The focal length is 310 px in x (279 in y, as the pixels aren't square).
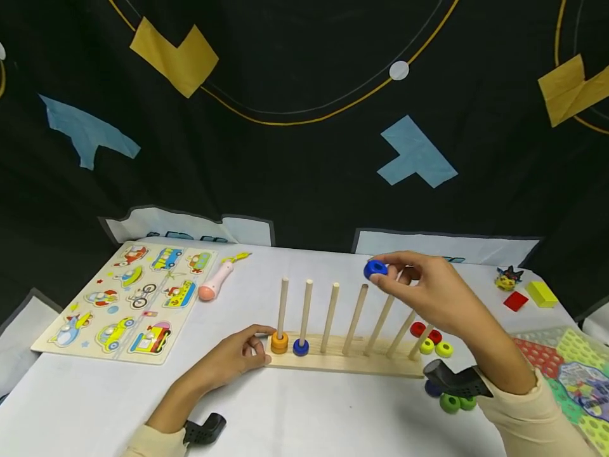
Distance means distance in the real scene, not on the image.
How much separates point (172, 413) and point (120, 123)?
48.7 cm

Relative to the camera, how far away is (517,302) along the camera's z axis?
0.649 m

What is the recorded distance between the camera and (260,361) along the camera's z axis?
1.650ft

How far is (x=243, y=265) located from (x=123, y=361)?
28.6 centimetres

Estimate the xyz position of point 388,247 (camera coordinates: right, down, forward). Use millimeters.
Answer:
(209, 52, 762)

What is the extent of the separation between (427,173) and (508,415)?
0.410 meters

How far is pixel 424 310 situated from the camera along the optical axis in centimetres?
32.0

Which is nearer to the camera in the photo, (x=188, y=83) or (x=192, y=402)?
(x=192, y=402)

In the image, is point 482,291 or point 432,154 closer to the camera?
point 432,154

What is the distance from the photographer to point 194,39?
47.0 centimetres

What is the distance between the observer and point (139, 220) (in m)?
0.701

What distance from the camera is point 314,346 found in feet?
1.785

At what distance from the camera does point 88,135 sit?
0.525 m

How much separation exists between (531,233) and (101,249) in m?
0.932

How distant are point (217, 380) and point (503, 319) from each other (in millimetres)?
560

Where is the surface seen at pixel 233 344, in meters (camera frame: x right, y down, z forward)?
(-0.110, 0.201, 0.482)

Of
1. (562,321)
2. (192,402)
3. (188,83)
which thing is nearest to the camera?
(192,402)

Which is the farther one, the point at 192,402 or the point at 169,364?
the point at 169,364

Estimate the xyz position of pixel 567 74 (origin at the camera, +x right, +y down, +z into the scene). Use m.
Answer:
(0.368, -0.240, 0.422)

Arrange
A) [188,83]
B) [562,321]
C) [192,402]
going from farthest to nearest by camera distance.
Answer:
[562,321] → [188,83] → [192,402]

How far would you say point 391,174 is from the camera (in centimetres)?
57.0

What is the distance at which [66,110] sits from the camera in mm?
486

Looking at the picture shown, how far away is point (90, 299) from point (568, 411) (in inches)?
33.46
